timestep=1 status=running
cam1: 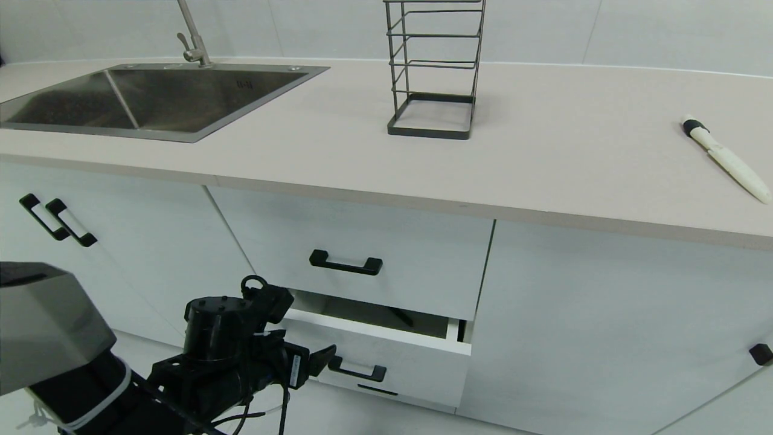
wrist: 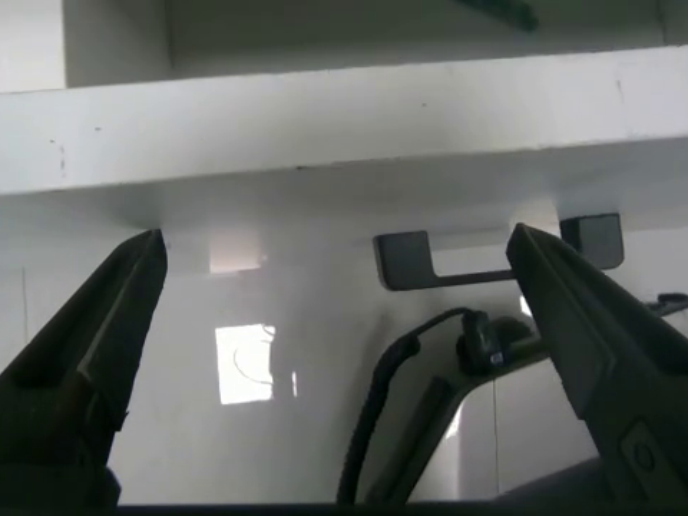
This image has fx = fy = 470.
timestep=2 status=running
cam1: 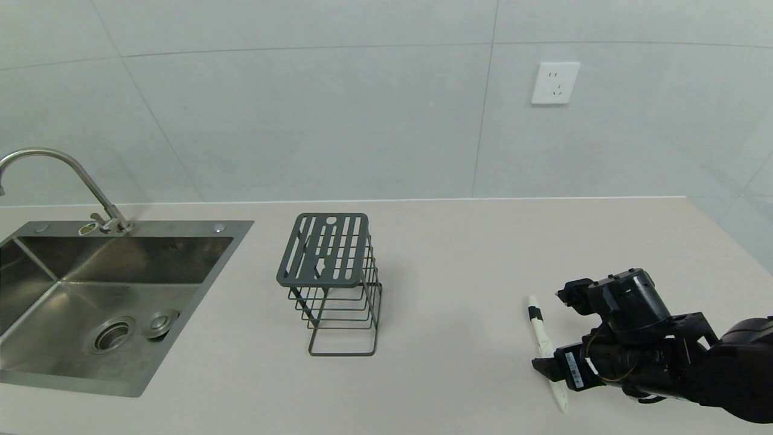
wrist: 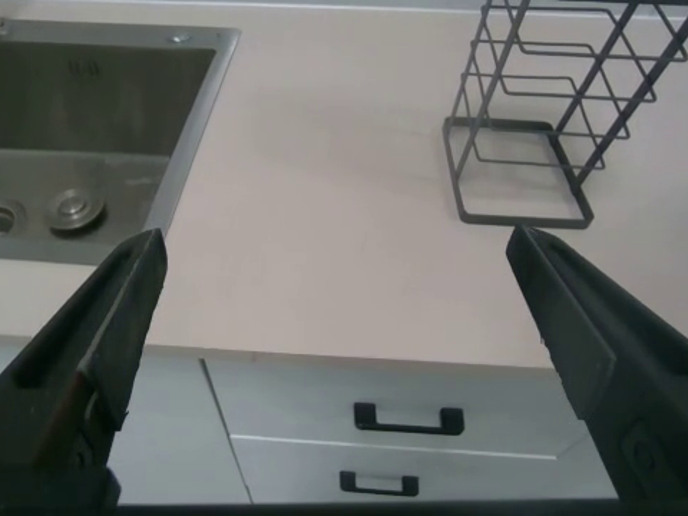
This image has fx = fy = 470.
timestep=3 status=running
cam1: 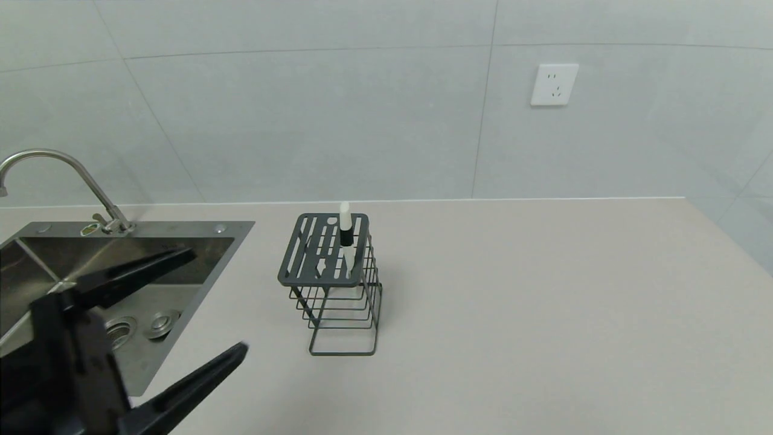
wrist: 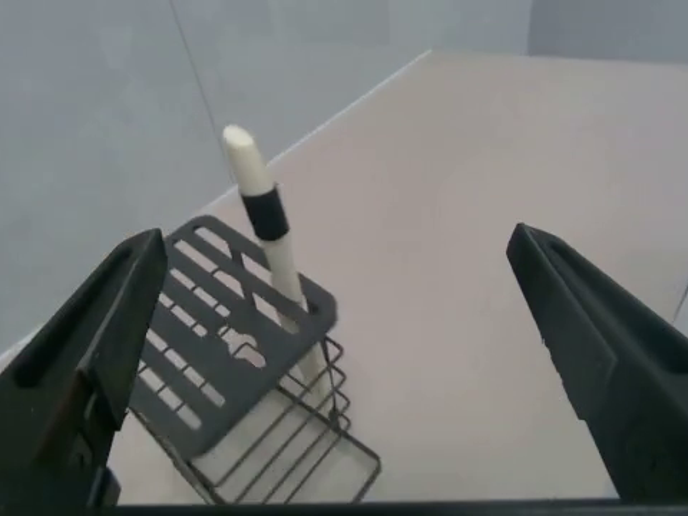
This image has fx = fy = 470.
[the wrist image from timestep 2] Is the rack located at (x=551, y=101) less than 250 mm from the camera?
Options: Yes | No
No

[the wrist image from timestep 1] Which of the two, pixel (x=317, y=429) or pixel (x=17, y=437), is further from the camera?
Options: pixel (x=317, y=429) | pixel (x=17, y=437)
pixel (x=317, y=429)

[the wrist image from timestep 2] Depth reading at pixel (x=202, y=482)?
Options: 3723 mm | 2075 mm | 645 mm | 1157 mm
645 mm

